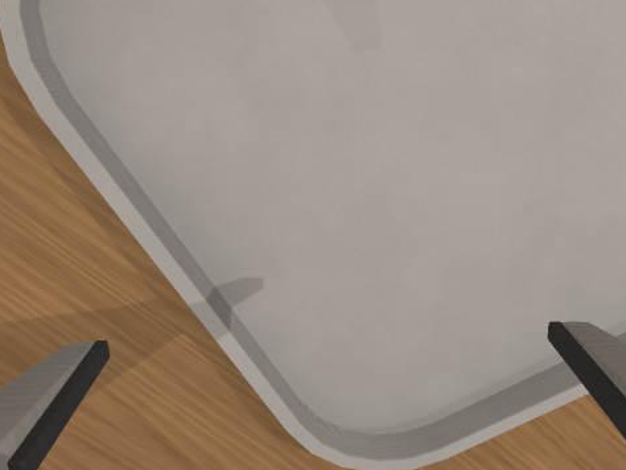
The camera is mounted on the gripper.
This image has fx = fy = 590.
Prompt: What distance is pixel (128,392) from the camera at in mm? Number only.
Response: 238

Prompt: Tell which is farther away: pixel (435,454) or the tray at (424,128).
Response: pixel (435,454)

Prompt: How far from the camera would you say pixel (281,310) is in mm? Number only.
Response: 223

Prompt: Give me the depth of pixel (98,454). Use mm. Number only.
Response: 250

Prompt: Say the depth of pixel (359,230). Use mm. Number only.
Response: 211

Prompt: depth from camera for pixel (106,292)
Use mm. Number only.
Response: 220

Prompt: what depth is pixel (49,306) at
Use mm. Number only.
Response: 221

